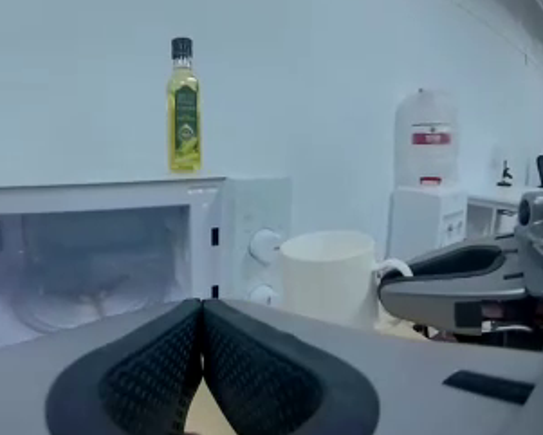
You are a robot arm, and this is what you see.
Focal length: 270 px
### farther from camera: the point at (2, 266) than the point at (450, 157)? Answer yes or no.
no

### How far from the camera would you say the point at (2, 101) is?
567mm

### Work out how far the point at (136, 33) is from the camera's viewpoint.
738mm

### Which of these two is further from the camera: the point at (300, 8), the point at (156, 333)?
the point at (300, 8)

### What's the camera depth reading for the point at (130, 286)?
425mm

### distance the point at (156, 333) and the point at (300, 8)
1361mm

### What is the Euclidean distance between the point at (130, 286) and the point at (450, 157)?
1483mm

